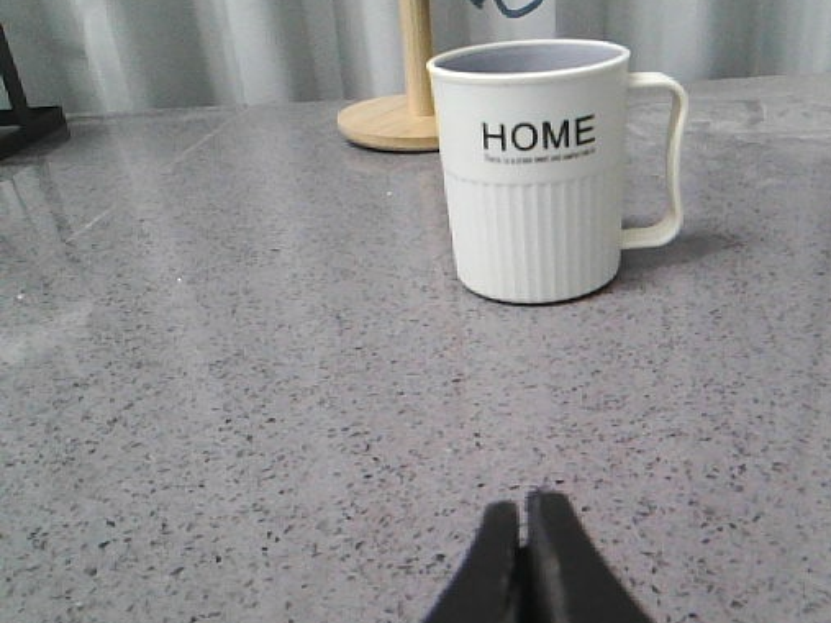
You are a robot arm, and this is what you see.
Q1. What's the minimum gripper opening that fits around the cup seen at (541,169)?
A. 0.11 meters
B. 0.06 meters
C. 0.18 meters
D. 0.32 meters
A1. A.

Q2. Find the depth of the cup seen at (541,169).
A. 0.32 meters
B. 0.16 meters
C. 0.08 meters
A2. A.

